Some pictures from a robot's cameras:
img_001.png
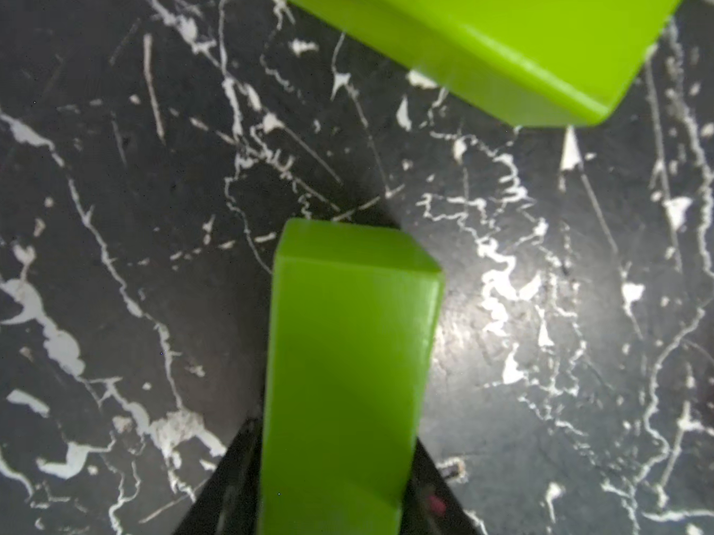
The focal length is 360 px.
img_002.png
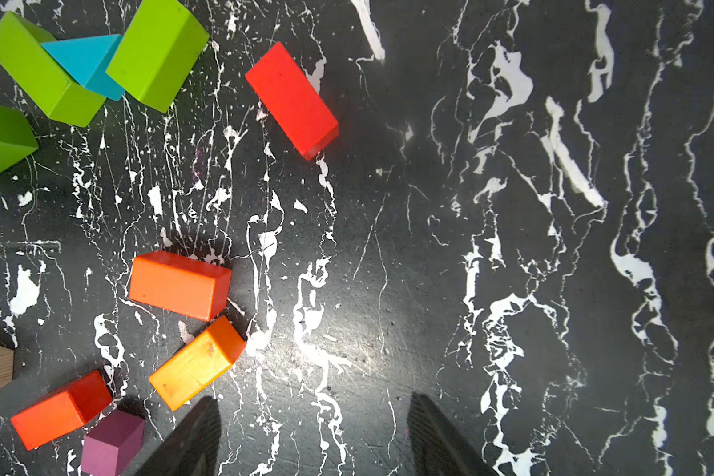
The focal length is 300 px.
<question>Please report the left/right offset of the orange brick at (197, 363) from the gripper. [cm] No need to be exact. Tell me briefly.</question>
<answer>For the orange brick at (197, 363): 9cm to the left.</answer>
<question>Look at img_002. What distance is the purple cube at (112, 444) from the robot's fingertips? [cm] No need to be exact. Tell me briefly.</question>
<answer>About 22cm.</answer>
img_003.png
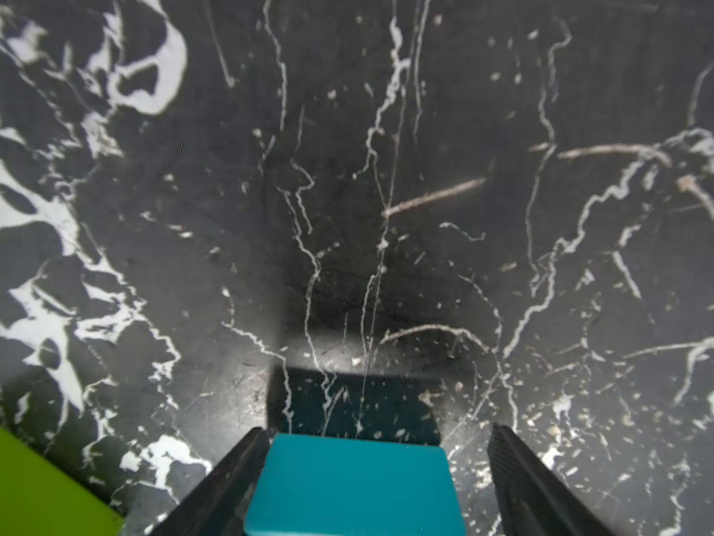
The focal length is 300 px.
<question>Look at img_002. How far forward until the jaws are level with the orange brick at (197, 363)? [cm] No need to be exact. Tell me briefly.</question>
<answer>9cm or so.</answer>
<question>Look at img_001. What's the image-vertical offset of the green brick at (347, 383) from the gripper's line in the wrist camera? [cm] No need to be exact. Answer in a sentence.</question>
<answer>Go 3cm up.</answer>
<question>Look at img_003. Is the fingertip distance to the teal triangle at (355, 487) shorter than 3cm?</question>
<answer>yes</answer>
